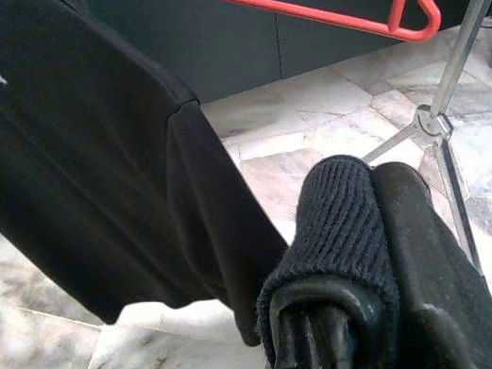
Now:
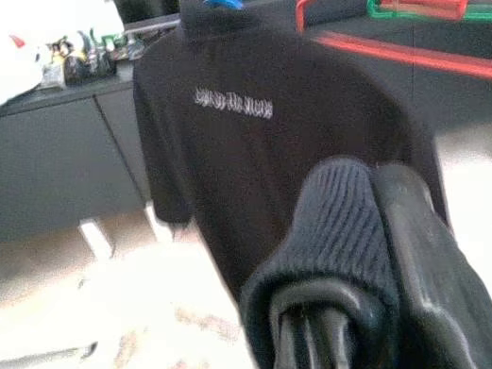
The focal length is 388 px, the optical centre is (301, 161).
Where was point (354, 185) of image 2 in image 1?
on the gripper
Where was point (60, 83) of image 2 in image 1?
out of view
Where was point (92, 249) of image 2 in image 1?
out of view
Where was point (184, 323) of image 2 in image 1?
hidden
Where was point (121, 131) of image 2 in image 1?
out of view
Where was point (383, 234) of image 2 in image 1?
on the gripper
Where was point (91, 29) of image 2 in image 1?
out of view
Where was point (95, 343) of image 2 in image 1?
out of view
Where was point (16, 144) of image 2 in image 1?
out of view
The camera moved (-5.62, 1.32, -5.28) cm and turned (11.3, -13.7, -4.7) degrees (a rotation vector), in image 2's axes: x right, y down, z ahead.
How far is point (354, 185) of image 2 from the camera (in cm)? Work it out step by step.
Match in image 1: it moves with the camera, so can't triangulate
Depth by eye ≈ 7.4 cm
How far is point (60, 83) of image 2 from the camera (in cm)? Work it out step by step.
Match in image 1: out of view, so can't triangulate
Depth by eye ≈ 86.6 cm
